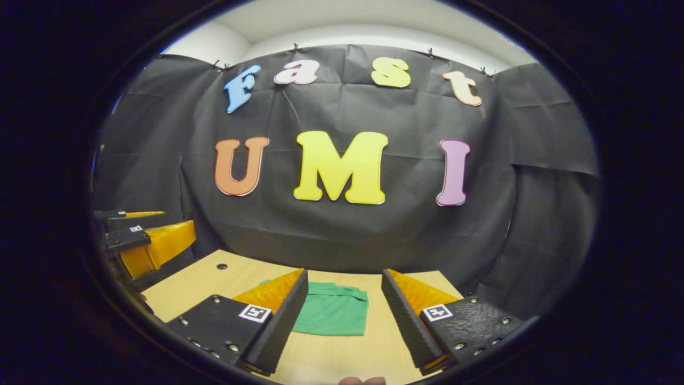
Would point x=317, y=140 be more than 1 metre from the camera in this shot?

Nope

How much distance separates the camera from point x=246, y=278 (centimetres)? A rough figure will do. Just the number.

53

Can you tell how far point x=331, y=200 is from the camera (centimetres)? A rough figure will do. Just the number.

65

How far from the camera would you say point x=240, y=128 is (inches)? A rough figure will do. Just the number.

25

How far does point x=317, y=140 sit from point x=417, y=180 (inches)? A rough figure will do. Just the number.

17

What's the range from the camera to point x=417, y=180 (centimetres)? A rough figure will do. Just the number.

61

